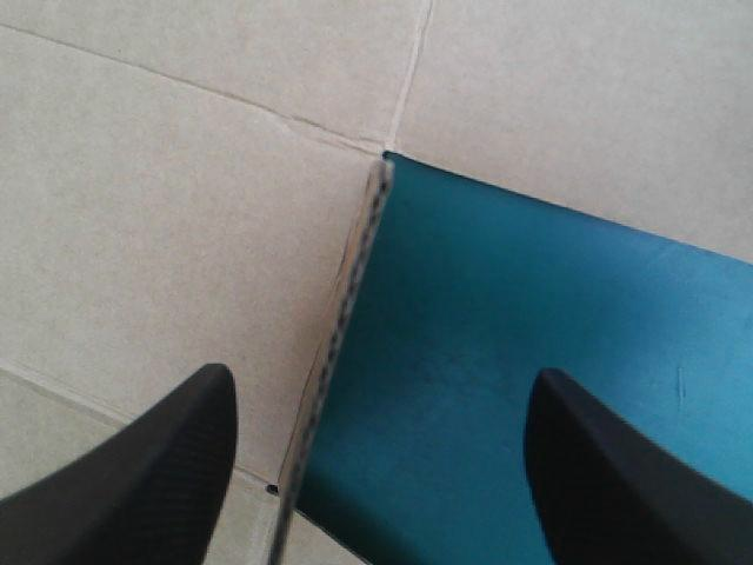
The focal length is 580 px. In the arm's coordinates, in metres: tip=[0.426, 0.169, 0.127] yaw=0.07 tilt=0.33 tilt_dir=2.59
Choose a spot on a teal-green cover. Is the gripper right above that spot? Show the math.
Teal-green cover: pixel (493, 305)
Spot straight below the gripper: (417, 348)
Error right in the image ≈ 0.020 m
Error up in the image ≈ 0.014 m
Image right, in the arm's axes = (cos(yaw), sin(yaw)) = (cos(0.07), sin(0.07)) = (0.998, 0.070)
Image up, in the arm's axes = (-sin(yaw), cos(yaw)) = (-0.070, 0.998)
Move = error right * image right + error up * image up = 0.020 * (0.998, 0.070) + 0.014 * (-0.070, 0.998) = (0.019, 0.015) m
Goal = tip + move = (0.426, 0.169) + (0.019, 0.015) = (0.445, 0.184) m
Length of the move = sqrt(0.019^2 + 0.015^2) = 0.024 m
Lined up (within 0.02 m)? 0.024 >= 0.02, so no
